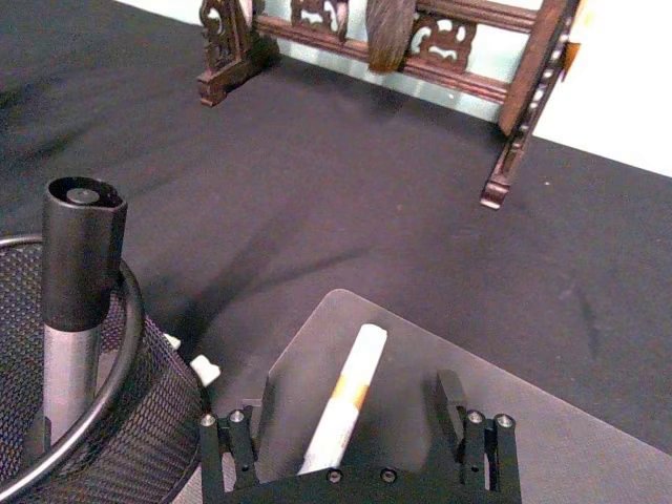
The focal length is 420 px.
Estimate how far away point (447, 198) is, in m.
0.29
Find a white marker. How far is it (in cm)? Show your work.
Location: (332, 435)
Endpoints: (330, 397), (361, 409)
Size in the image = √((361 - 330)² + (409 - 397)²) = 33 px
Actual size ≈ 1.5 cm
Distance from the camera = focal length × actual size / size in the image = 420 × 1.5 / 33 = 19.1 cm
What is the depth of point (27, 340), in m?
0.17
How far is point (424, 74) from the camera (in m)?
0.29
